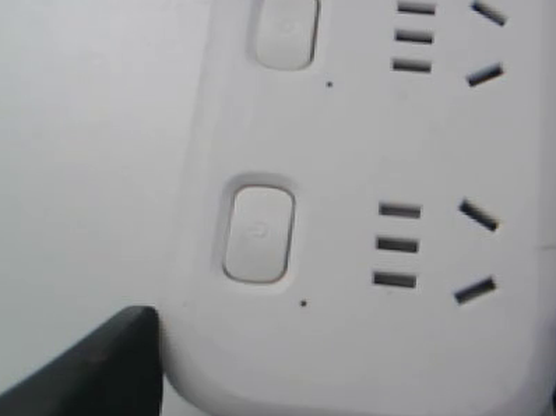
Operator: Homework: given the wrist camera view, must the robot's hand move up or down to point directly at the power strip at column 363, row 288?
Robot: Up
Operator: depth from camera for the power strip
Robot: 10.5 cm
